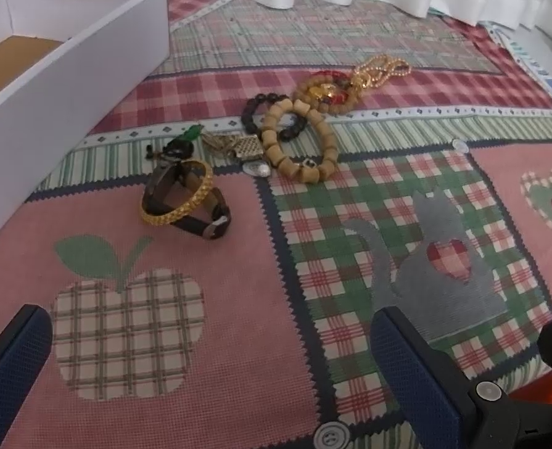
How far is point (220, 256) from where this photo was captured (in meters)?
0.28

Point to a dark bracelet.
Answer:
(212,217)

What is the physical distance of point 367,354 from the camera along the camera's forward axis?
9.46 inches

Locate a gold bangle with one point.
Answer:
[178,201]

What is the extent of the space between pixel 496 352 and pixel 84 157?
39.5 cm

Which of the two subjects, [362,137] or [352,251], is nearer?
[352,251]

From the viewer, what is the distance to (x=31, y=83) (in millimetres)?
231

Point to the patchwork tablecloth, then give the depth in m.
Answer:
(150, 384), 0.209 m

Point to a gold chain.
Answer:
(378, 73)

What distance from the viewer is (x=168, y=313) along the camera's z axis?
243 mm

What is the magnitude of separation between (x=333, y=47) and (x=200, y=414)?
48.3 cm

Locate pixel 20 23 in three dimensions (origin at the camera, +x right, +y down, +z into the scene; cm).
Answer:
(-38.3, -31.1, 42.3)

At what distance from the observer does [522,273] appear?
302 mm

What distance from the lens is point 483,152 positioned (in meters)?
0.40

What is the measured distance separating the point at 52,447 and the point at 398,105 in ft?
1.55

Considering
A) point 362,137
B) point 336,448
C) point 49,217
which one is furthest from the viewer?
point 362,137

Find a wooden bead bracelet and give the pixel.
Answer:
(298, 150)

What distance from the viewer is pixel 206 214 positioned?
0.29m

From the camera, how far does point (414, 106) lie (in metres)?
0.43

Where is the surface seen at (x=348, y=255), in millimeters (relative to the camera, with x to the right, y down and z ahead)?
(57, 24, 292)

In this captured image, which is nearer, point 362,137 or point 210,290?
point 210,290

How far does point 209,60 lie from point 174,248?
0.27 meters
